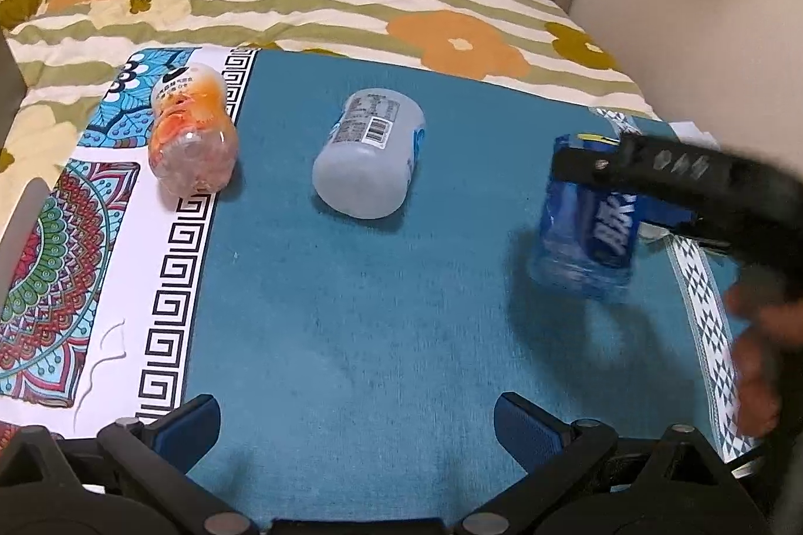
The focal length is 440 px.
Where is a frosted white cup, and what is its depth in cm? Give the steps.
Position in the image: (369, 156)
Endpoints: (328, 137), (414, 169)
Size in pixels = sqrt((414 - 328)**2 + (169 - 137)**2) = 92 px
Physical size ~ 5.6 cm
Depth = focal length * physical size / size in pixels = 440 * 5.6 / 92 = 26.8 cm
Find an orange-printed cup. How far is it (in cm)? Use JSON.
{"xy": [193, 132], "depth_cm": 23.3}
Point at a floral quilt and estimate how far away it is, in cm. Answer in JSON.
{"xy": [307, 3], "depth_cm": 75.2}
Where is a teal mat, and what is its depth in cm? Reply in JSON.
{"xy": [366, 314], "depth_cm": 26.2}
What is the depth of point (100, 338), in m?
0.226
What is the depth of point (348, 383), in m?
0.242
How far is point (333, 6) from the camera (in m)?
0.758
